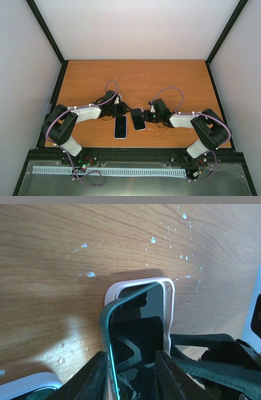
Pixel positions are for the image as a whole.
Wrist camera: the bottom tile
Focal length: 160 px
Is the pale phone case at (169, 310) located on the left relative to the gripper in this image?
No.
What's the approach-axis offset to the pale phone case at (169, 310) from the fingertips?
~7.3 cm.
